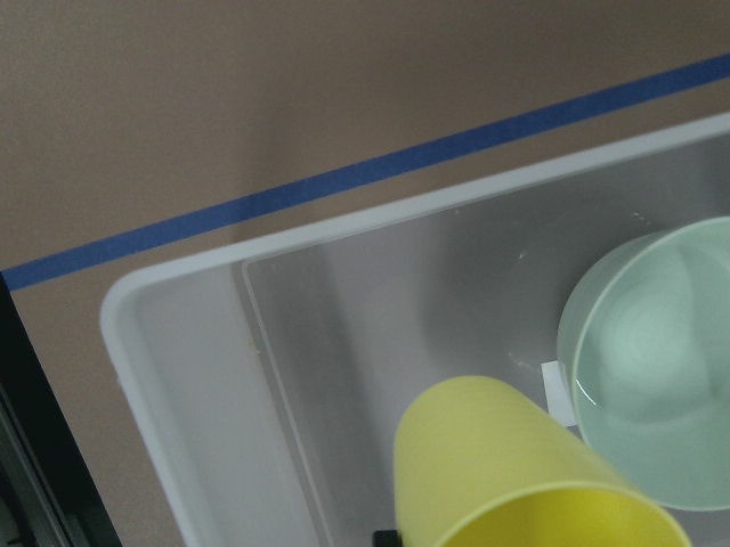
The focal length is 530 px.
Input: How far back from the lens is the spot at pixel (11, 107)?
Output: About 22.3 centimetres.
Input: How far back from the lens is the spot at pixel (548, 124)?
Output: About 23.3 centimetres.
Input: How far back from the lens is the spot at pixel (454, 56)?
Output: About 22.6 centimetres.
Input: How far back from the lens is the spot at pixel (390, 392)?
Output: About 25.3 centimetres.
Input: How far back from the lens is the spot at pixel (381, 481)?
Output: About 26.2 centimetres.
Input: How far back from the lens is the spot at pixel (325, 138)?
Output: About 23.1 centimetres.
